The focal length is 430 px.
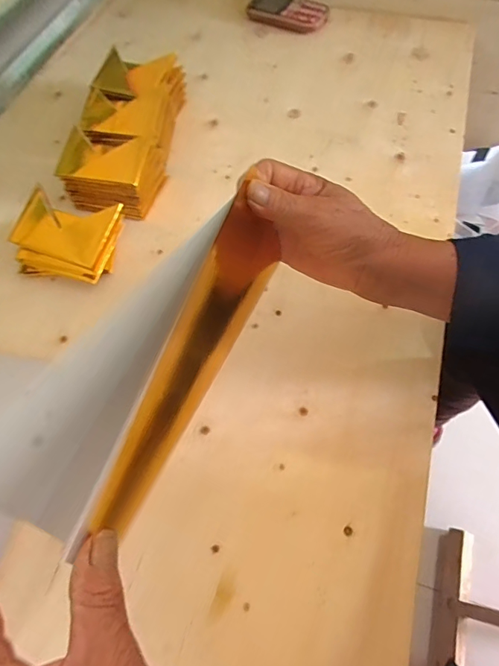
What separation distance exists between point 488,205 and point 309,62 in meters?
0.52

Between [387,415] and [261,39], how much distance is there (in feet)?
2.12

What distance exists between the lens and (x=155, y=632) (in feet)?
1.08

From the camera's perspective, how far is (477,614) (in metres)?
0.62

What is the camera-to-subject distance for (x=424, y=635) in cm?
65.1

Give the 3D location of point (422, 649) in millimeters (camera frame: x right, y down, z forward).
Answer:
(257, 470, 639)

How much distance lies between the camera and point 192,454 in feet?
1.26

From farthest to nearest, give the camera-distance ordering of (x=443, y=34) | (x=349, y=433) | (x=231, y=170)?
(x=443, y=34) → (x=231, y=170) → (x=349, y=433)

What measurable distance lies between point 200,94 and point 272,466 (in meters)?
0.53

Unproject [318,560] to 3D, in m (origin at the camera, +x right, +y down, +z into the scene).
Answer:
(0.054, 0.178, 0.337)

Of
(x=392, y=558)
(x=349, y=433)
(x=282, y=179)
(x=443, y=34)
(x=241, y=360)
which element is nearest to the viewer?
(x=282, y=179)

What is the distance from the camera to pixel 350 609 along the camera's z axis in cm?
32.0

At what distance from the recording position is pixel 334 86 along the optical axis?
25.28 inches

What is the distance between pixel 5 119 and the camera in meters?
0.64

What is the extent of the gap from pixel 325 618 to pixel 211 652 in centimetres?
8.8

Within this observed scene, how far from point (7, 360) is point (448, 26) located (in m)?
0.83

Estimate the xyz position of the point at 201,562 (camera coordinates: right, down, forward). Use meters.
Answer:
(-0.039, 0.184, 0.346)

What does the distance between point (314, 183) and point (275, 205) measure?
0.04 m

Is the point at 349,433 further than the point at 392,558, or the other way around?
the point at 349,433

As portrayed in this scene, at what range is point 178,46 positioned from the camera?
70.6 cm

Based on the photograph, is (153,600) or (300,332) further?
(300,332)

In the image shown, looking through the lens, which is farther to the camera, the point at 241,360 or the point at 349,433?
the point at 241,360

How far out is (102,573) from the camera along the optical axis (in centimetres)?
19.6
